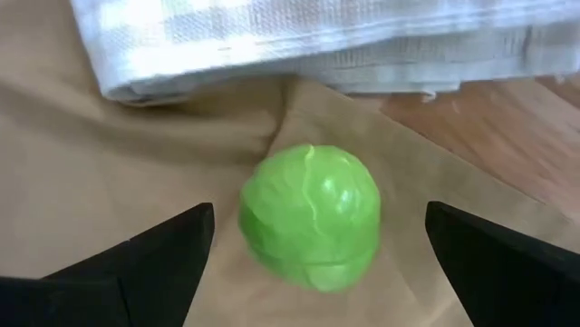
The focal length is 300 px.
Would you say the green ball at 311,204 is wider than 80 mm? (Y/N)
N.

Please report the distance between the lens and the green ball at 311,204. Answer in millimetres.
About 87 mm.

